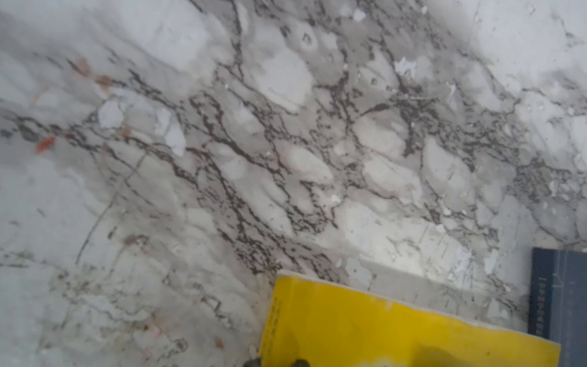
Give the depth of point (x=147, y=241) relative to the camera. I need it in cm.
about 8.8 cm
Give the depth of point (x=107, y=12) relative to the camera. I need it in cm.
about 8.8 cm
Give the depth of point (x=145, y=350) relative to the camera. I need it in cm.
about 8.5 cm
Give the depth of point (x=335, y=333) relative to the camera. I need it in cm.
about 10.7 cm
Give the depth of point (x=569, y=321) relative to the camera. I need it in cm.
about 16.6 cm
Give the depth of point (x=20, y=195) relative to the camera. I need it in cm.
about 7.4 cm
